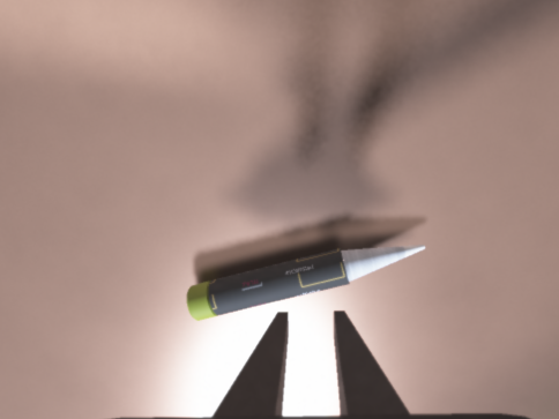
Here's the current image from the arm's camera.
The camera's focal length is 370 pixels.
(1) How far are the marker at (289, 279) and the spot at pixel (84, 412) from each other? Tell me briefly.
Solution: Estimated: 15.2 centimetres.
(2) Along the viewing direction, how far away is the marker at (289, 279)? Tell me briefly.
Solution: 16.6 centimetres from the camera.
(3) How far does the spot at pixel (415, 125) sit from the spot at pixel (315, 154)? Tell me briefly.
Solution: 4.5 centimetres
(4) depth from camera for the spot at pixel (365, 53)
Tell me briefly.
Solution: About 14.9 centimetres.
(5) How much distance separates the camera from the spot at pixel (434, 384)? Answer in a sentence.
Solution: That's 19.8 centimetres.
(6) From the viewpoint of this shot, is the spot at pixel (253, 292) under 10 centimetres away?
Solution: No.
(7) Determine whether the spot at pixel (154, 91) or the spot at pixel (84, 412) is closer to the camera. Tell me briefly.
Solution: Should be the spot at pixel (154, 91).
